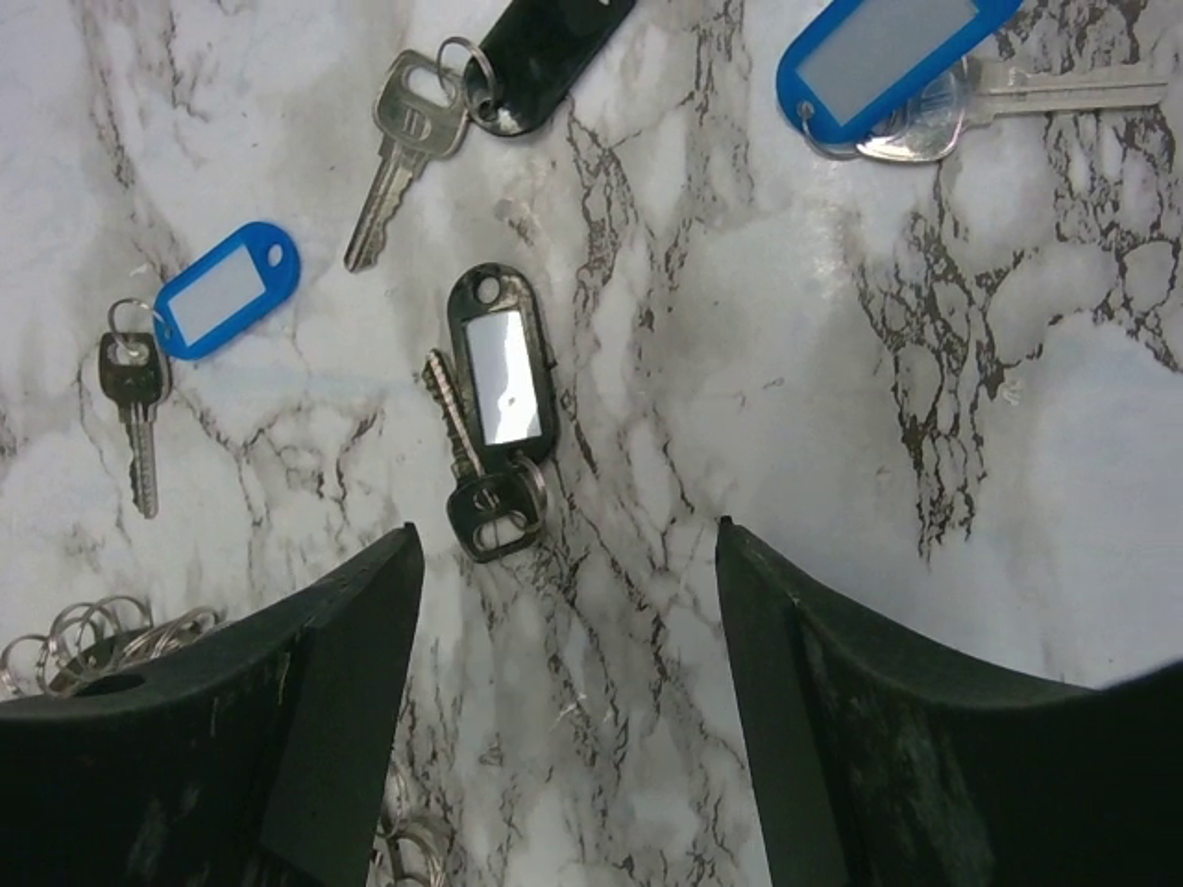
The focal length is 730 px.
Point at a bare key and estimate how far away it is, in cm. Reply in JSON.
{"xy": [420, 130], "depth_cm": 16.9}
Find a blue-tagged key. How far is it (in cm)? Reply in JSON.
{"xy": [248, 276], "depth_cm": 18.5}
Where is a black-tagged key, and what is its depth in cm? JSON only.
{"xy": [544, 41], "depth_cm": 15.5}
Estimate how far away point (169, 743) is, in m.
0.06
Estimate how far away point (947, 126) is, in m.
0.14
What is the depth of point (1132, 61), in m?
0.13
